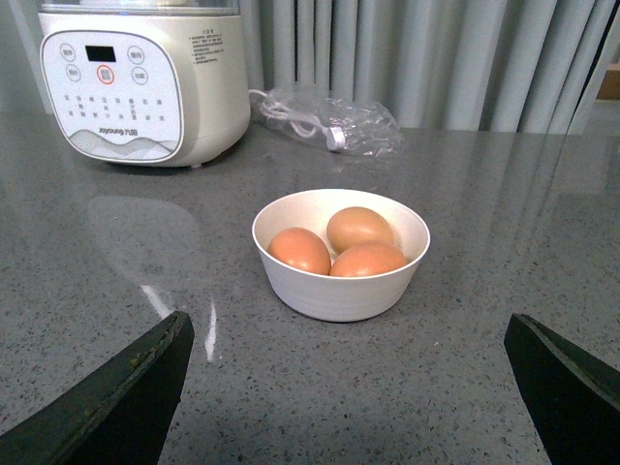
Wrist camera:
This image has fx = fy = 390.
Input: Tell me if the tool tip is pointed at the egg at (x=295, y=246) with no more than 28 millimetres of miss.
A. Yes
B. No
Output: B
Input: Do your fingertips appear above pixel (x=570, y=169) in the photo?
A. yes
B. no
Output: B
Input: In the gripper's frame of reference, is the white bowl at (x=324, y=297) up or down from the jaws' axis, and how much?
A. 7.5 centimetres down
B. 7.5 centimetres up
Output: A
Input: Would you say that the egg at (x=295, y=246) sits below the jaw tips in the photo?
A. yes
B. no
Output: B
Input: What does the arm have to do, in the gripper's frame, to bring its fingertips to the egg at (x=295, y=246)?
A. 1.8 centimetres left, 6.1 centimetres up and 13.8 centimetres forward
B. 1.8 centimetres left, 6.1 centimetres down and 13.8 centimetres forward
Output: B
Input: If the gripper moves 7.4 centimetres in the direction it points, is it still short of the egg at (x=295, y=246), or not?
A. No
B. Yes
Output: B
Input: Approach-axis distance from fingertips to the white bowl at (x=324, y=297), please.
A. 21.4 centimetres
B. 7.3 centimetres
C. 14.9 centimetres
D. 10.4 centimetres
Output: D
